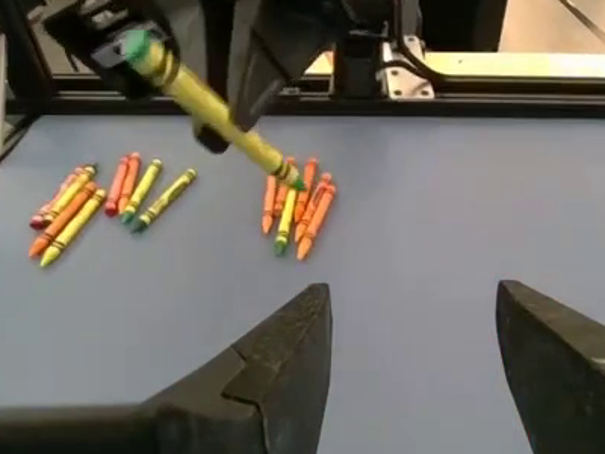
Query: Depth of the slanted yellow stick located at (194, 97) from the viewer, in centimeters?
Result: 15.1 cm
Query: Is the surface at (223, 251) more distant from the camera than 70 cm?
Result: no
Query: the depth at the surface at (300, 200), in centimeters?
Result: 42.9 cm
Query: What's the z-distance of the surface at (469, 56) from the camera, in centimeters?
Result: 64.9 cm
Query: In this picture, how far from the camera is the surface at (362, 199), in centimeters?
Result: 43.5 cm
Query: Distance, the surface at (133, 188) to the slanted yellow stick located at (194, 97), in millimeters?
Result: 339 mm
